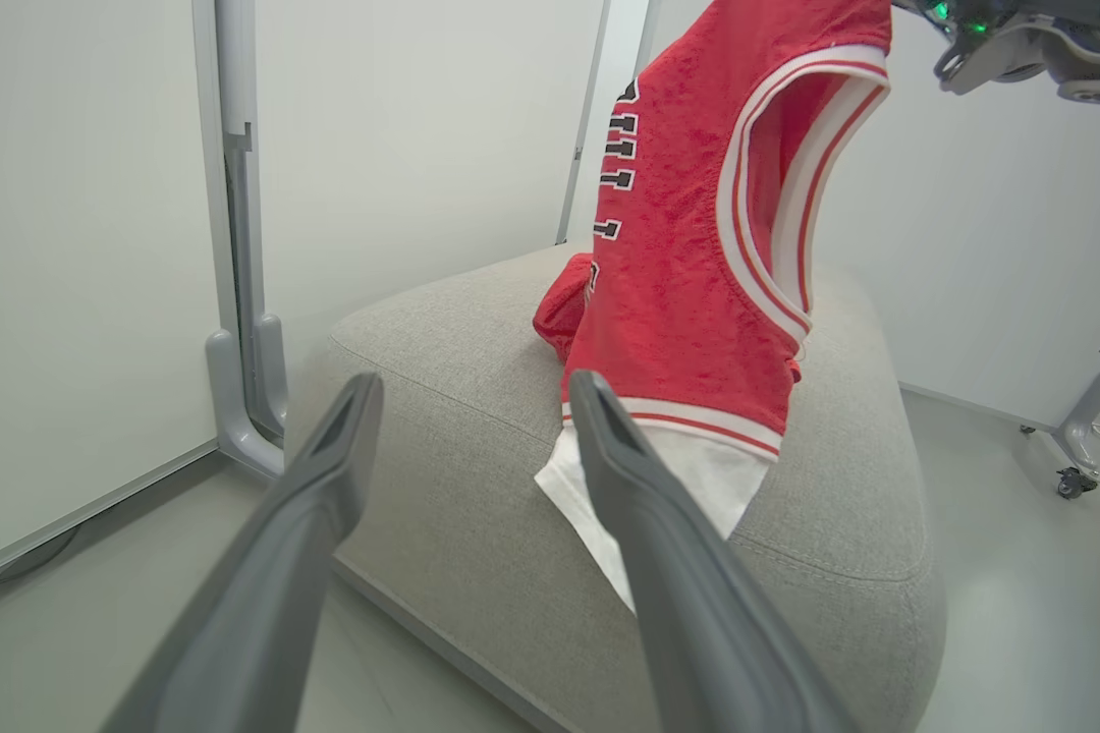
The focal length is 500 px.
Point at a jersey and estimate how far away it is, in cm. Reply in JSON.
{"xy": [683, 256], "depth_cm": 29.8}
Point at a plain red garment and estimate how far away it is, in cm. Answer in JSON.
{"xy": [560, 309], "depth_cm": 39.5}
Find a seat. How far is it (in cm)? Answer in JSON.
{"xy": [449, 336], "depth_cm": 46.2}
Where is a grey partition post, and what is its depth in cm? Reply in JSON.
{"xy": [252, 385], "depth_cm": 74.1}
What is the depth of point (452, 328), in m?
0.475
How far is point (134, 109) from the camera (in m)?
0.491
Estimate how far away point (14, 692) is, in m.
0.449
